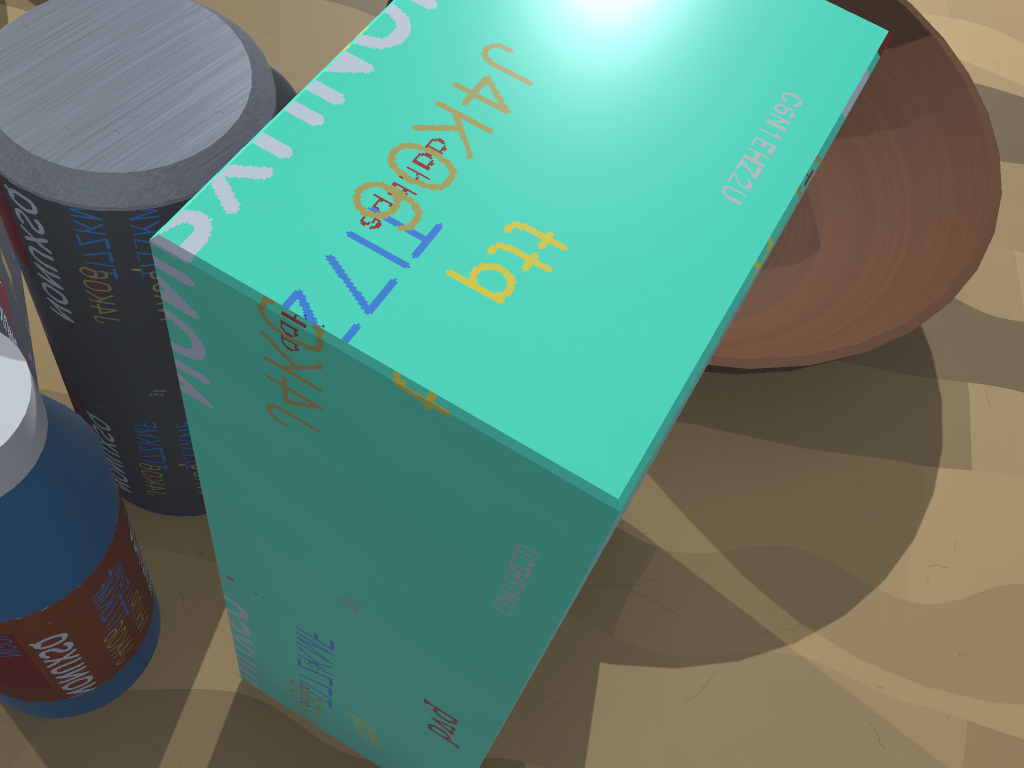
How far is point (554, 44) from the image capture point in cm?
15.3

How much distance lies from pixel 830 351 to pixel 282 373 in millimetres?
195

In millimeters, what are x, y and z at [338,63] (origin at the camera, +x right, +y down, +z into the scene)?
(-23, -42, 145)

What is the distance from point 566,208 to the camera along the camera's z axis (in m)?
0.14

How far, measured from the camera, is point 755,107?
0.15 meters

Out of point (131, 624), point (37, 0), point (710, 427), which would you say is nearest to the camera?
point (131, 624)

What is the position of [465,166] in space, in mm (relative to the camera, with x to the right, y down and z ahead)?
(-6, -27, 139)

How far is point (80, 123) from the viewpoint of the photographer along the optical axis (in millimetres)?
188

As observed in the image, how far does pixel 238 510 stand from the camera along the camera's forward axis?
0.18 meters

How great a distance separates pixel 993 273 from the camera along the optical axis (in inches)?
15.11

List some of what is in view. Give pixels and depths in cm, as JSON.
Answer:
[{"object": "box", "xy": [475, 328], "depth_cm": 12.7}]

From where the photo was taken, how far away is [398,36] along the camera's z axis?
0.490 ft

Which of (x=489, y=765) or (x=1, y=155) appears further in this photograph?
(x=489, y=765)

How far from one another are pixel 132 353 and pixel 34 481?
3.9 cm

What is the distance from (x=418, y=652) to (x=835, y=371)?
207 mm

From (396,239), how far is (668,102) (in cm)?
4.5

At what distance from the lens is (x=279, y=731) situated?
27.2 centimetres

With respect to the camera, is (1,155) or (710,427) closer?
(1,155)
